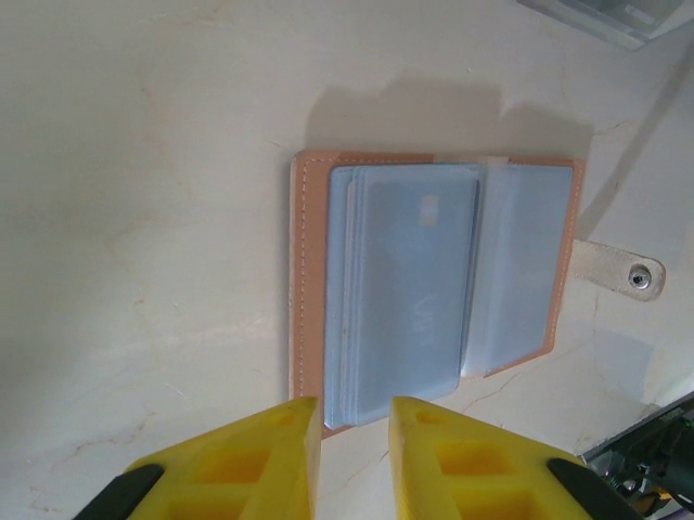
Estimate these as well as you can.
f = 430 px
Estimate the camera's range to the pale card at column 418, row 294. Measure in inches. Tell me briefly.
I'd estimate 6 inches.
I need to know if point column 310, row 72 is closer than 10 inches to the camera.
Yes
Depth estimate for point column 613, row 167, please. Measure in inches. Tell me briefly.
Its depth is about 9 inches.
